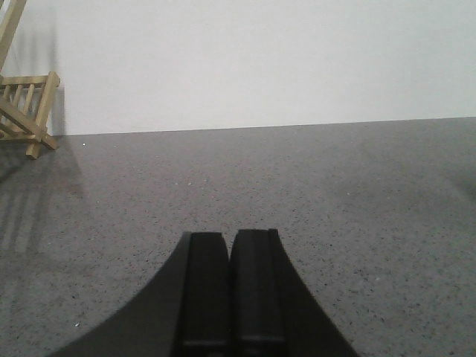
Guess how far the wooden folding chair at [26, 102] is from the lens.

Close to 0.661 m.

